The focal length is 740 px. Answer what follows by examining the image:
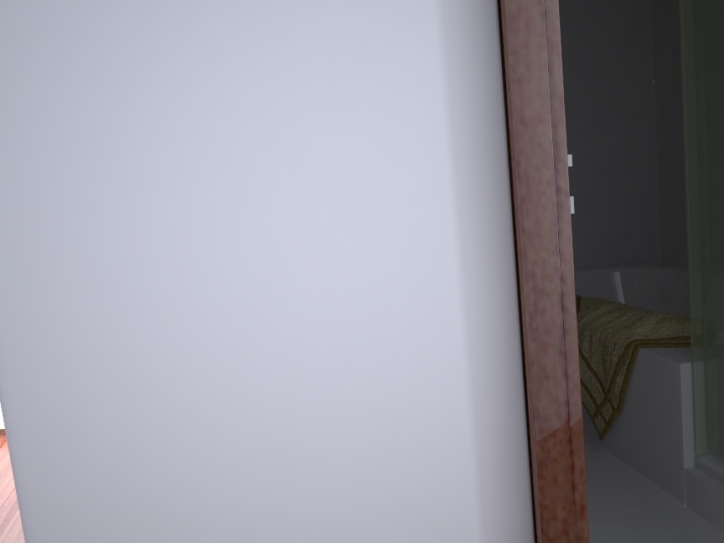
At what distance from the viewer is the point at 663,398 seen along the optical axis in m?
2.29

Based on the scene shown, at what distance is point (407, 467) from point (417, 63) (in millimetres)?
595

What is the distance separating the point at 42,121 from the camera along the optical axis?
0.98 meters

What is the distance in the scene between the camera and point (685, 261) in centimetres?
385

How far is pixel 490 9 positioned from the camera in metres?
1.06

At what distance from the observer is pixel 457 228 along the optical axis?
3.59 ft

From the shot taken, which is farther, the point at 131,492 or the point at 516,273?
the point at 516,273

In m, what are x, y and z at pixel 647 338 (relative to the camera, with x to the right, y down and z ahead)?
(0.94, 0.22, 2.41)

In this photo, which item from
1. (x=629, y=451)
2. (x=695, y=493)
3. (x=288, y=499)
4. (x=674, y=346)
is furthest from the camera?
(x=629, y=451)

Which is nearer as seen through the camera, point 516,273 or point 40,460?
point 40,460

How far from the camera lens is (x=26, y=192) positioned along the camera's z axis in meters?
0.98

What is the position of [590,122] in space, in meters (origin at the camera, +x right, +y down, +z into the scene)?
(1.21, -0.79, 3.91)

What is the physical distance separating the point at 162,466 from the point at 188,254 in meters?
0.30

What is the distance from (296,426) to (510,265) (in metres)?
0.40

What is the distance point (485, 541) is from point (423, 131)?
2.10 ft

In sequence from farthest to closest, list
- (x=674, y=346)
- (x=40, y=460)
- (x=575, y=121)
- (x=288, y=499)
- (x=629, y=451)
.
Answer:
(x=575, y=121)
(x=629, y=451)
(x=674, y=346)
(x=288, y=499)
(x=40, y=460)

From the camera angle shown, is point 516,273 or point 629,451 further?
point 629,451

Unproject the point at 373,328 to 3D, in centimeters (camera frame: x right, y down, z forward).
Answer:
(2, 8, 109)

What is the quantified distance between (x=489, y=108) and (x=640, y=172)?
322 centimetres

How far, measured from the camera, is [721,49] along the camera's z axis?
6.34 ft

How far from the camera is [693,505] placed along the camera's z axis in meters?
2.20

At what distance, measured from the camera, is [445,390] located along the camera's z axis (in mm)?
1118

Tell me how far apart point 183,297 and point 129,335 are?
0.29ft
